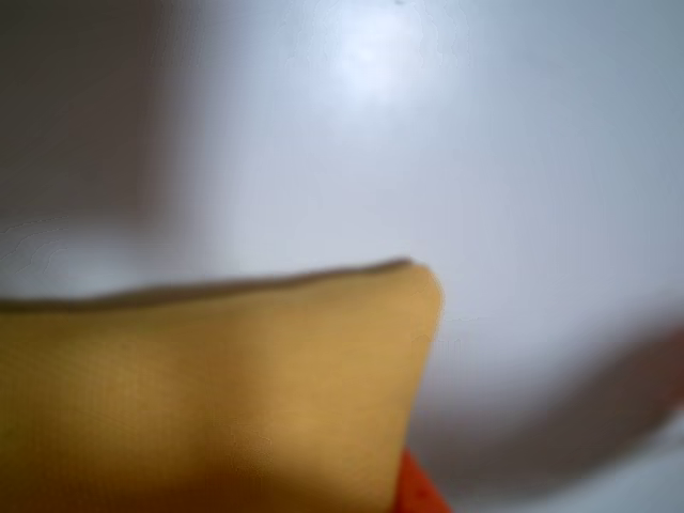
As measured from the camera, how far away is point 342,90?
0.079 meters

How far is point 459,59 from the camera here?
0.082 metres

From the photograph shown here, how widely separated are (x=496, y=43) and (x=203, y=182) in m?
0.071

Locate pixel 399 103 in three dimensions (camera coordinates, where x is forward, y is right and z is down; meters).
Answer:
(0.083, 0.013, -0.035)

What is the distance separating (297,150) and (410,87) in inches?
1.12

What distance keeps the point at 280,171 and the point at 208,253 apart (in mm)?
26

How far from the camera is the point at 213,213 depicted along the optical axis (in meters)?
0.085

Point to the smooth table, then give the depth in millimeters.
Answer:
[513,161], 95 millimeters

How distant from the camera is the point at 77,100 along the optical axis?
7.1 centimetres

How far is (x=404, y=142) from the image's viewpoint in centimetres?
8.7

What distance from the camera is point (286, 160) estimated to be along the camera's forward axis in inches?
3.28

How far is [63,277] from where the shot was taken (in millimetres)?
84

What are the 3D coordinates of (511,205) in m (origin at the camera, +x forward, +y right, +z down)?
(0.101, 0.046, -0.015)

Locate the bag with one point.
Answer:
(214, 395)

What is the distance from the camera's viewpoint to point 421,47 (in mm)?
79

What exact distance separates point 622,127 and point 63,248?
14.0 centimetres
